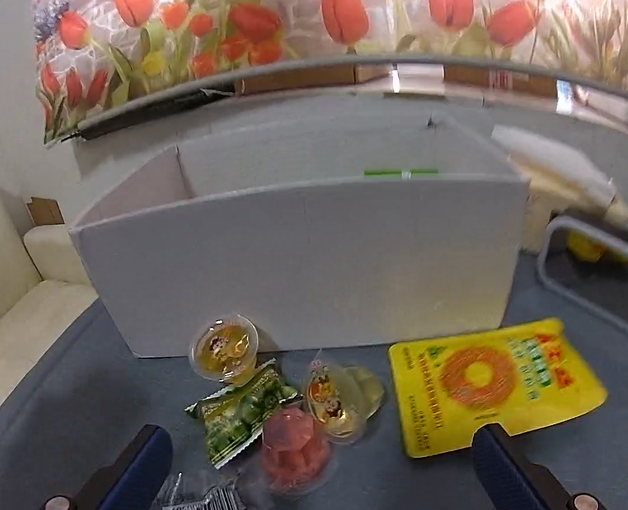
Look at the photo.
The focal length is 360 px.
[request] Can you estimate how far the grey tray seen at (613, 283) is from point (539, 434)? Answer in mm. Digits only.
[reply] 201
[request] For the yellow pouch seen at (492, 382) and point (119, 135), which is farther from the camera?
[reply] point (119, 135)
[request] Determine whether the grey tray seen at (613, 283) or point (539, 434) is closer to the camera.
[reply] point (539, 434)
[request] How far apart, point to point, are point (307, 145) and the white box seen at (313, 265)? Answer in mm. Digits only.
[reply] 200
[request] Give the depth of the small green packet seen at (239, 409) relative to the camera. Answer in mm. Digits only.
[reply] 175
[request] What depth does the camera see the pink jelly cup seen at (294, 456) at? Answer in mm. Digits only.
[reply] 158
